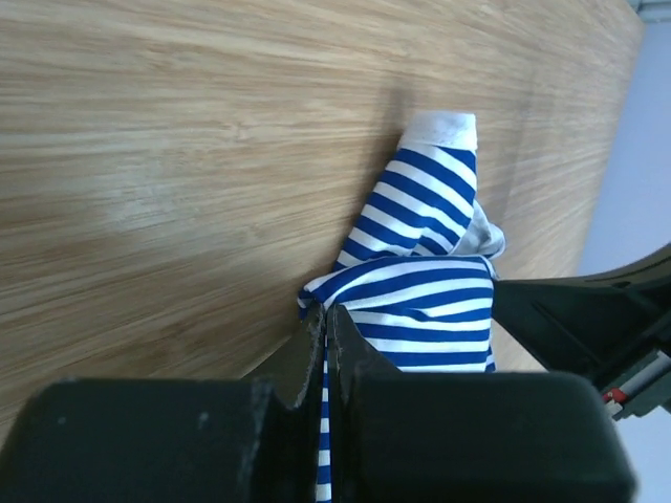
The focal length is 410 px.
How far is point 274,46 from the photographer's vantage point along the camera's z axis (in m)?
0.106

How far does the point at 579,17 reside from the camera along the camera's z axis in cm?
28.3

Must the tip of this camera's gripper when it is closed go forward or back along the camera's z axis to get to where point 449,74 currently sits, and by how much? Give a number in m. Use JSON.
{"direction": "forward", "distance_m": 0.025}

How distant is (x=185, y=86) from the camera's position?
9.1 centimetres

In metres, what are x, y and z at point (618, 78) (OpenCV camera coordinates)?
(0.299, -0.187, 0.433)

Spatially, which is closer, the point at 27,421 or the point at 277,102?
the point at 27,421

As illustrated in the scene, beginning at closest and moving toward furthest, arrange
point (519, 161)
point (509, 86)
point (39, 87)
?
point (39, 87) < point (509, 86) < point (519, 161)

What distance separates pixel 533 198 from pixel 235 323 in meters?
0.278

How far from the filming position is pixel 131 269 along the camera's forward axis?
0.310ft

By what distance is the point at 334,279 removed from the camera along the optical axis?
14.4 centimetres

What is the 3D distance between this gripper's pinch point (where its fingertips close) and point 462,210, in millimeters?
65

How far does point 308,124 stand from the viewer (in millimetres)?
123

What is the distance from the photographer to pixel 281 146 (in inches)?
4.62

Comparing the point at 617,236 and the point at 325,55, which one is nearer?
the point at 325,55

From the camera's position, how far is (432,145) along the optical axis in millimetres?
147

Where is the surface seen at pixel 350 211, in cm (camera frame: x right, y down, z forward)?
(0.5, -1.6, 15.0)

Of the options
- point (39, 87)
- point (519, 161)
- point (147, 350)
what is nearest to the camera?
point (39, 87)

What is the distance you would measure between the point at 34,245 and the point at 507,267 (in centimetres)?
31.0

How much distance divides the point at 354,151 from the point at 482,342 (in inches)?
4.01

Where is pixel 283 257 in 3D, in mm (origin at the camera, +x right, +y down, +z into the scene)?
(-17, 1, 131)

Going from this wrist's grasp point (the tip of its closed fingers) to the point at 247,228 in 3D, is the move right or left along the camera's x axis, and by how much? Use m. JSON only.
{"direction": "left", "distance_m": 0.022}

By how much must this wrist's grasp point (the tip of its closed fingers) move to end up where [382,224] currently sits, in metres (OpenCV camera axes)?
(0.020, -0.029, 0.001)

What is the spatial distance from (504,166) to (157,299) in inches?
8.82

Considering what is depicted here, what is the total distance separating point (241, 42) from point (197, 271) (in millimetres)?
58

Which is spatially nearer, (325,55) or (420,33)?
(325,55)

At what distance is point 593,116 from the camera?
0.399m

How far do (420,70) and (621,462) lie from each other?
155mm
